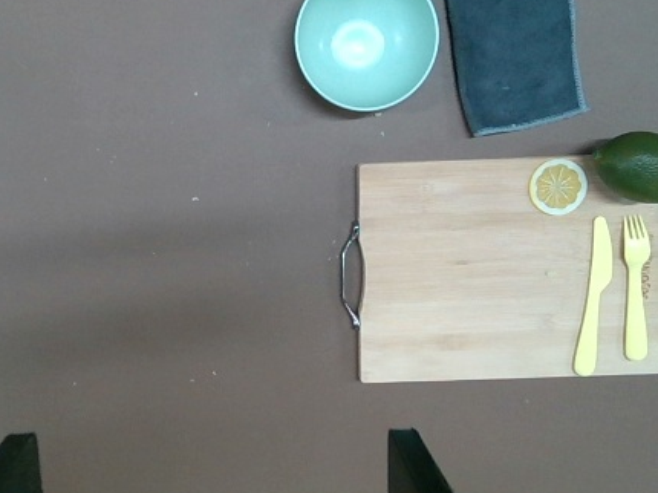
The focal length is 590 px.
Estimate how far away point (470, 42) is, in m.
0.591
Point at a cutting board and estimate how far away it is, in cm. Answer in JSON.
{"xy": [473, 276], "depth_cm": 62.5}
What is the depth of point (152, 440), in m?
0.665
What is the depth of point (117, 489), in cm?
67.5
